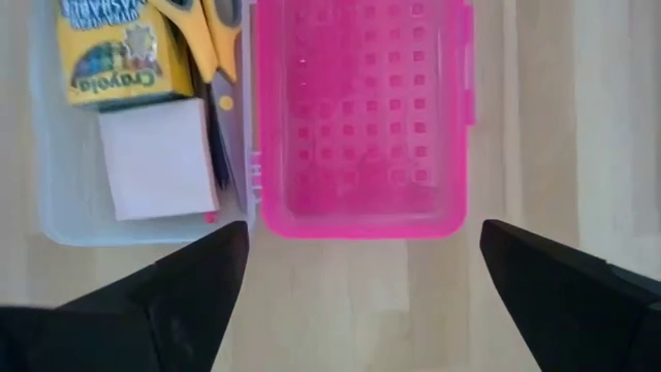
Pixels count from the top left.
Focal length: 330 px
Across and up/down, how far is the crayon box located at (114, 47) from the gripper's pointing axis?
14.3 cm left, 6.5 cm up.

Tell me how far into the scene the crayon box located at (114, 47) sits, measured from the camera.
About 20.3 cm.

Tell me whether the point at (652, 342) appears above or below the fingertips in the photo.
Below.

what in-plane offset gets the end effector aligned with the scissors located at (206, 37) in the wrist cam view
9.1 cm left, 7.0 cm up.

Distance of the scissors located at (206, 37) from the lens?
About 21.5 cm.

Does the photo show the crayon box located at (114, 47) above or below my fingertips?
Above.

